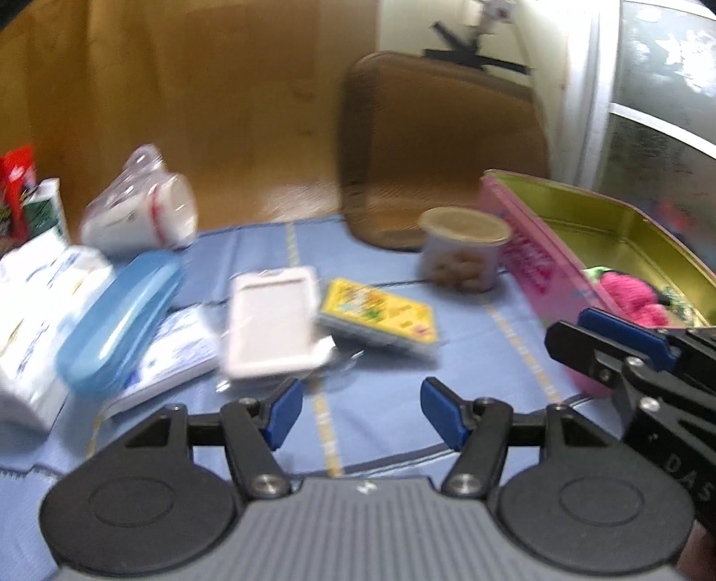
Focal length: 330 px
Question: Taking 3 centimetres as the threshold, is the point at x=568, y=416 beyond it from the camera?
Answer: yes

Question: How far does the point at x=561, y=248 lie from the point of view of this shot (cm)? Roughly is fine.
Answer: 23 centimetres

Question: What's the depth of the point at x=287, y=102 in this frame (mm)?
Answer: 389 millimetres

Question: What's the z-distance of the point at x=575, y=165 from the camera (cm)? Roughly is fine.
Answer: 56 centimetres

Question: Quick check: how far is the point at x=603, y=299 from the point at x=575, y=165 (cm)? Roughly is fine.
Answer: 56 centimetres

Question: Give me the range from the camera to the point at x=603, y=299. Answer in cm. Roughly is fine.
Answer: 19 centimetres

